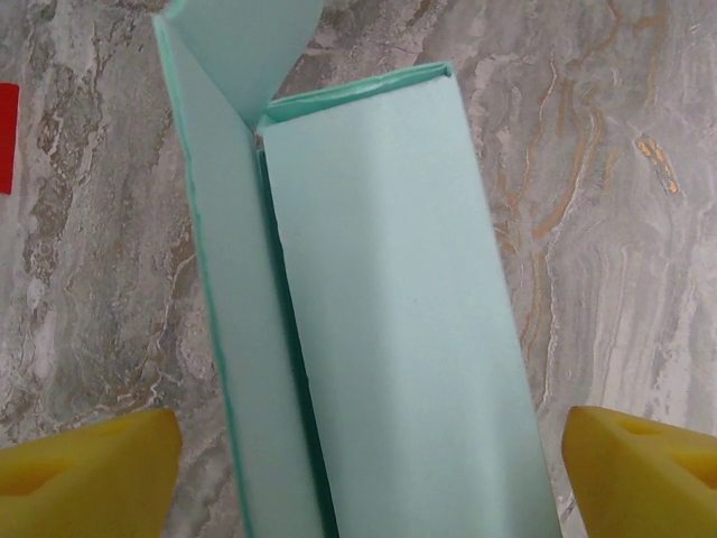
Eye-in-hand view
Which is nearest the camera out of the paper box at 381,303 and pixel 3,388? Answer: paper box at 381,303
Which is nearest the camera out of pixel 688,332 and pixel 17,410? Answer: pixel 688,332
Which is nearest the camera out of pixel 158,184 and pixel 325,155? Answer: pixel 325,155
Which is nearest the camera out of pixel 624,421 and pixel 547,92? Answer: pixel 624,421
